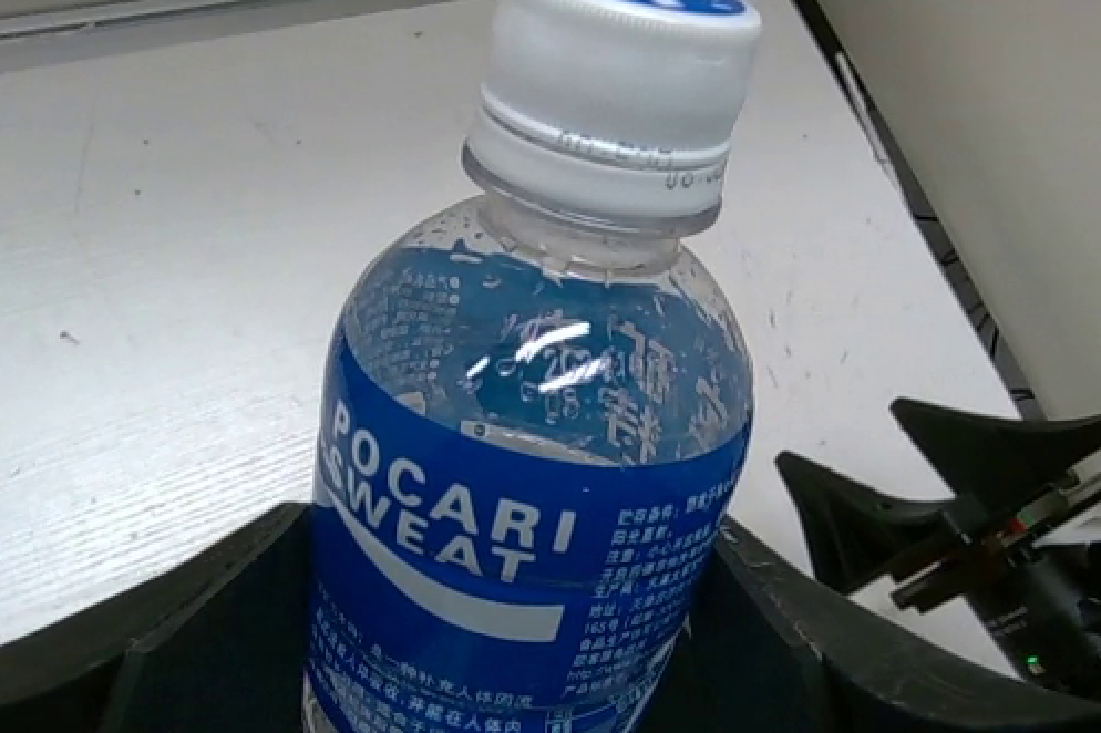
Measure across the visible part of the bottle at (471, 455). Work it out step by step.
Real size ≈ 5.4 cm
Edges: (320, 440), (735, 482)
Size in pixels = √((735 - 320)² + (482 - 440)²) = 417 px
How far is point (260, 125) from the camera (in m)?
0.54
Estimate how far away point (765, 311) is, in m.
0.60
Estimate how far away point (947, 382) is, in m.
0.64
